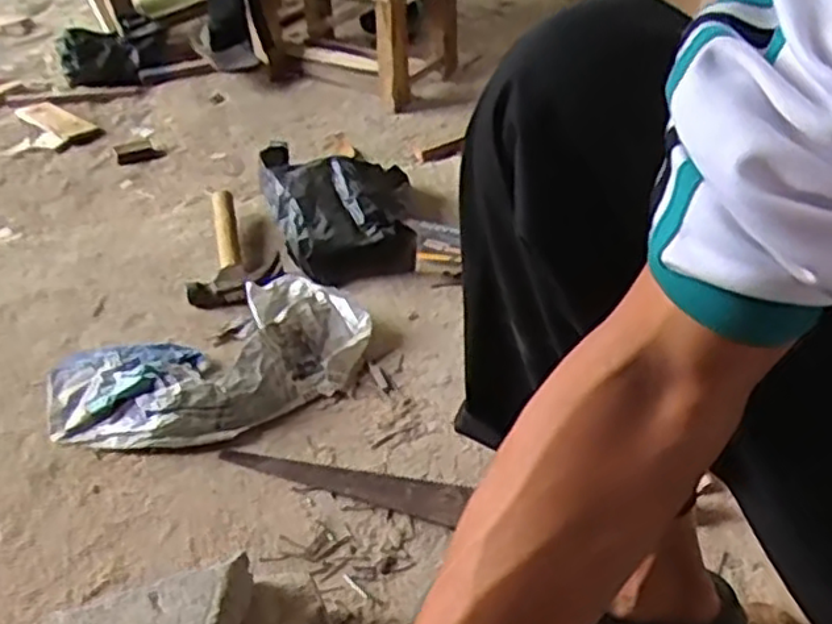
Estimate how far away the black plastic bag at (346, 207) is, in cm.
112.2
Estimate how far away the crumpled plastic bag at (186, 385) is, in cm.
94.2
